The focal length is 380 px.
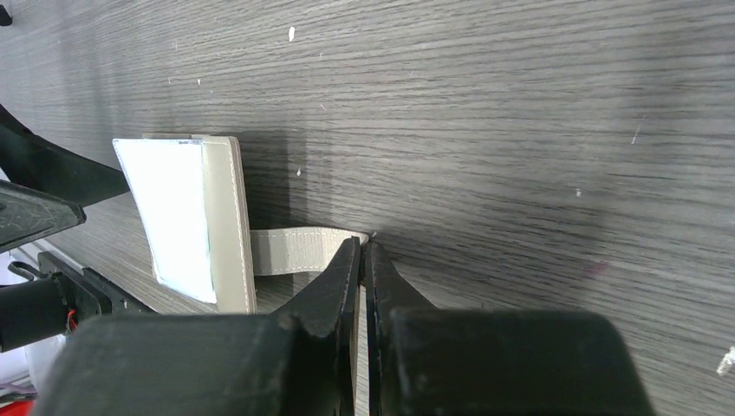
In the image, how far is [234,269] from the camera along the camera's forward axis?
0.620 ft

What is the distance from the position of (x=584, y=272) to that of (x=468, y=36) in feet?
0.268

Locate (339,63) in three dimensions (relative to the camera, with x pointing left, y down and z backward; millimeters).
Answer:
(12, -60, -153)

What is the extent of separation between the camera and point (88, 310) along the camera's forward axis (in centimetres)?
36.8

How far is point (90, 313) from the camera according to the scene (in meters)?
0.367

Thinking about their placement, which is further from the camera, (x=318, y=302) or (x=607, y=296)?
(x=607, y=296)

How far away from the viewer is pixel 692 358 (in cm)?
9.7

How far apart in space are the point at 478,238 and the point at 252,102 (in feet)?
0.429

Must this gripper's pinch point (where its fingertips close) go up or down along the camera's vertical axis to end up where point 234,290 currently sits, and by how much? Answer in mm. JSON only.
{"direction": "down", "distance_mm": 25}

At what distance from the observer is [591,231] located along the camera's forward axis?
107 millimetres

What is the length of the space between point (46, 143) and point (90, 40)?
0.095m

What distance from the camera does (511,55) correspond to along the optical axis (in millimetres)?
114

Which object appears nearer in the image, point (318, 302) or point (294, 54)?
point (318, 302)

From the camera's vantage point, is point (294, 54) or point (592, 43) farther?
point (294, 54)

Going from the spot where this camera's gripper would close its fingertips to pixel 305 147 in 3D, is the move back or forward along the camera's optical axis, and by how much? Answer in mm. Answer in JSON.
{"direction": "forward", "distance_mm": 22}

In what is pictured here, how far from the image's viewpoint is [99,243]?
0.355m

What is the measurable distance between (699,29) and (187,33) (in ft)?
0.762

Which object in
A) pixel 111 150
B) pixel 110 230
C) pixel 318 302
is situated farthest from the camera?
pixel 110 230

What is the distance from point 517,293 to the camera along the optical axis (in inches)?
4.83

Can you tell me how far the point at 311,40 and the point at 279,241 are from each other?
92 millimetres

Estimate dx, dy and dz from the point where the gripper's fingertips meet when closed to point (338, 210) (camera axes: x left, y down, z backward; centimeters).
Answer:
(1.1, -1.6, -1.5)

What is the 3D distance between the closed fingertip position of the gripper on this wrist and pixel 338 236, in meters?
0.020

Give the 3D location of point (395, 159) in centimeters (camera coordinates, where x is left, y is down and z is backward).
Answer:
(-1.0, -1.9, -14.3)

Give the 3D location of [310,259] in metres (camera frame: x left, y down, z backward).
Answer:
(0.028, 0.023, -0.176)

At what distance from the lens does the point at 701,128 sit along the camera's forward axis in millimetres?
90

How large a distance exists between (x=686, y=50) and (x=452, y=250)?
0.084 meters

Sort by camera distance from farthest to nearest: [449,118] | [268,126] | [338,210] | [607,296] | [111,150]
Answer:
1. [111,150]
2. [268,126]
3. [338,210]
4. [449,118]
5. [607,296]
